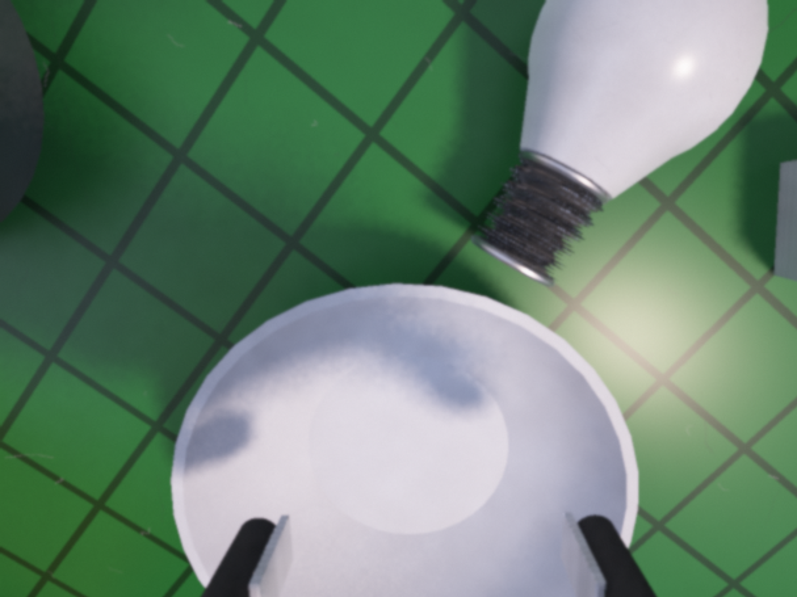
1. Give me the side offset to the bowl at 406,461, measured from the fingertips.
Just about 0.7cm left.
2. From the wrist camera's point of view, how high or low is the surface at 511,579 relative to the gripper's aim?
Nudge it 4.2cm down.
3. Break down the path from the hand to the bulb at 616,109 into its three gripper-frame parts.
It's 3.9cm right, 9.8cm up and 0.3cm forward.
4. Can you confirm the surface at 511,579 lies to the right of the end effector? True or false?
True
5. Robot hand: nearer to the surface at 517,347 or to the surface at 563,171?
The answer is the surface at 517,347.
